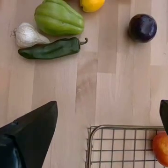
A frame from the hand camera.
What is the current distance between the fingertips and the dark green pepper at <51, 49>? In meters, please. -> Around 0.244 meters
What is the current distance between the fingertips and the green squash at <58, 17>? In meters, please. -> Around 0.259 meters
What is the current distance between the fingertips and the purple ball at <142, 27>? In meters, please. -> Around 0.298 meters
